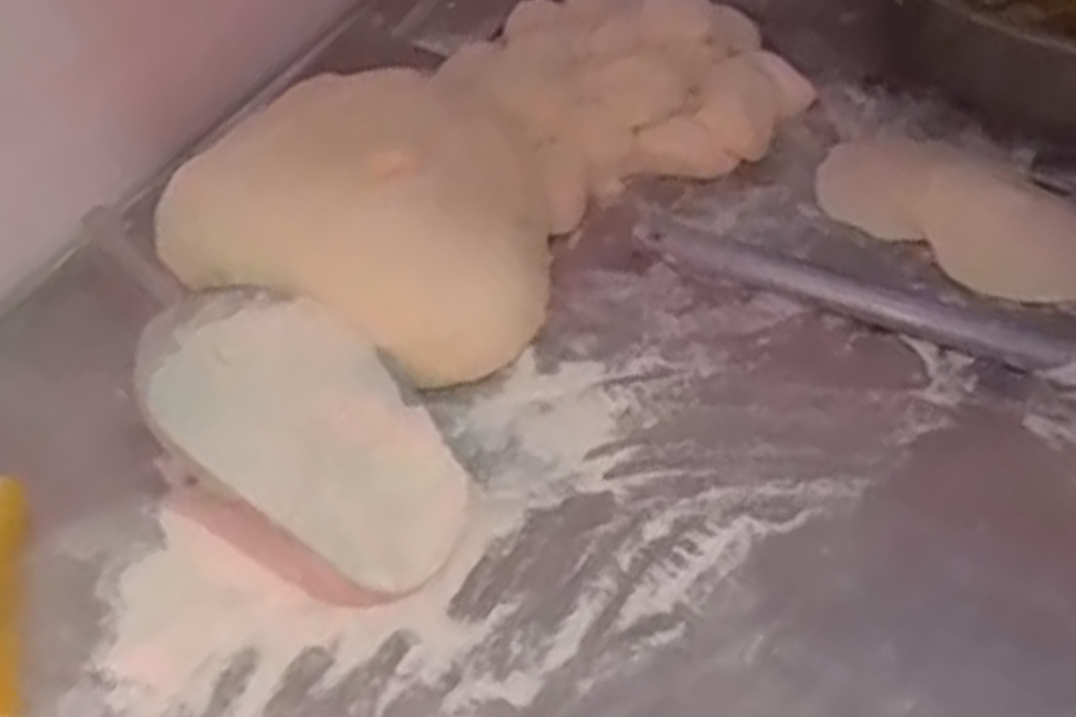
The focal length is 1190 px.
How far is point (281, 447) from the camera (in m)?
0.634
